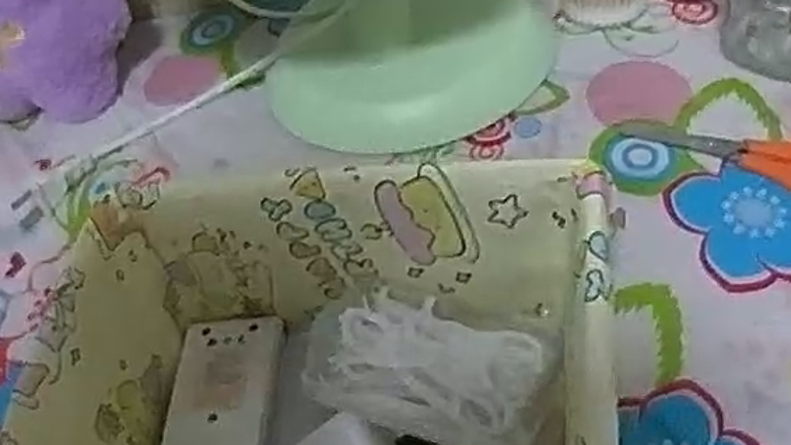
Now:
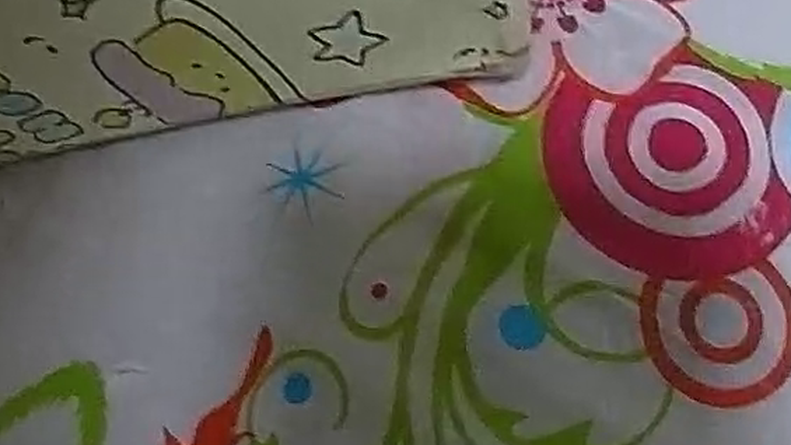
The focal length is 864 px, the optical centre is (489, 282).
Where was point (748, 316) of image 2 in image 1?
out of view
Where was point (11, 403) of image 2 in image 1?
out of view
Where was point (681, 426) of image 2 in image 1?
out of view
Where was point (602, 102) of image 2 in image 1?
out of view
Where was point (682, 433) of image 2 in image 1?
out of view
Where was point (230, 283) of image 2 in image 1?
out of view
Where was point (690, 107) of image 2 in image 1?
out of view
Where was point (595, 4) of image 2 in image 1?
out of view
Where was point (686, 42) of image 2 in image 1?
out of view
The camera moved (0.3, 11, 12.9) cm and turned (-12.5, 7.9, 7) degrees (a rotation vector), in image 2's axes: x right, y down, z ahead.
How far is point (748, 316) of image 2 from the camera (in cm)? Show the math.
In image 1: out of view, so can't triangulate
Depth ≈ 15.2 cm
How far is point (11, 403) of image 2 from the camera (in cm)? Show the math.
In image 1: out of view, so can't triangulate
Depth ≈ 15.4 cm
